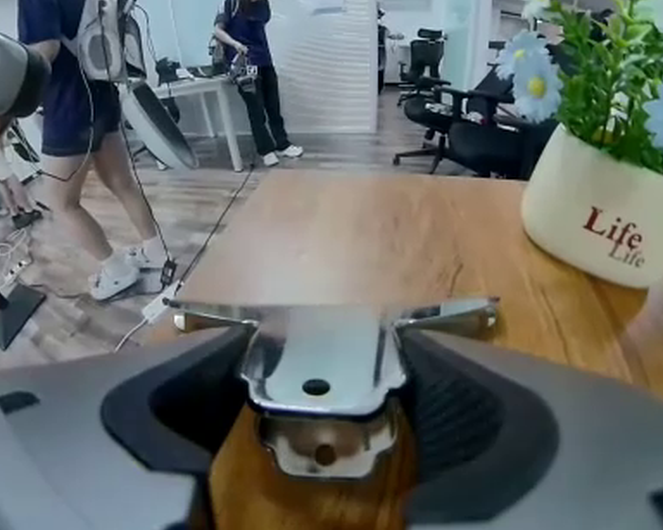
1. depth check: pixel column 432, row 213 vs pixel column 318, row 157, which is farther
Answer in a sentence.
Of the pair pixel column 432, row 213 and pixel column 318, row 157, the one farther out is pixel column 318, row 157.
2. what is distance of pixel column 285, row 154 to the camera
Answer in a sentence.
The camera is separated from pixel column 285, row 154 by 2.11 meters.
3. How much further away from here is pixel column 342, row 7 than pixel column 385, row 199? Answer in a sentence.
The range offset of pixel column 342, row 7 beyond pixel column 385, row 199 is 1.36 meters.
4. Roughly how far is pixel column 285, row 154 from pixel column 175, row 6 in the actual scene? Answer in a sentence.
The segment joining pixel column 285, row 154 and pixel column 175, row 6 has a length of 2.22 meters.
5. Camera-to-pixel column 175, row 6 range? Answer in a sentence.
By my estimate, pixel column 175, row 6 is 1.63 meters from the camera.
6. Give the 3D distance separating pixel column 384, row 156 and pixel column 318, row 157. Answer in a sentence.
Between pixel column 384, row 156 and pixel column 318, row 157, the distance is 0.57 meters.
